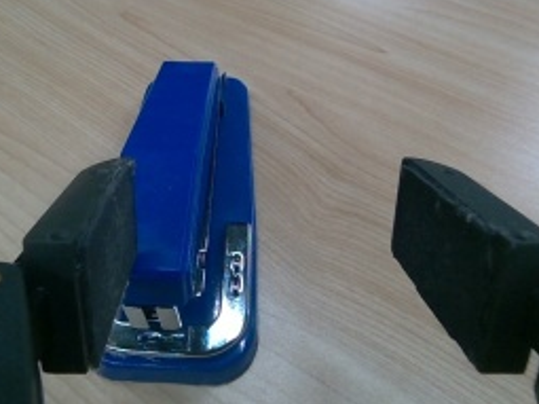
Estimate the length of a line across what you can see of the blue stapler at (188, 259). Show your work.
Actual size ≈ 11.3 cm
Edge pixels: (175, 381), (209, 64)
Size in pixels = √((209 - 175)² + (381 - 64)²) = 319 px
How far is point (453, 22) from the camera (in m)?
0.261
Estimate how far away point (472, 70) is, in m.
0.234
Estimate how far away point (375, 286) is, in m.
0.163
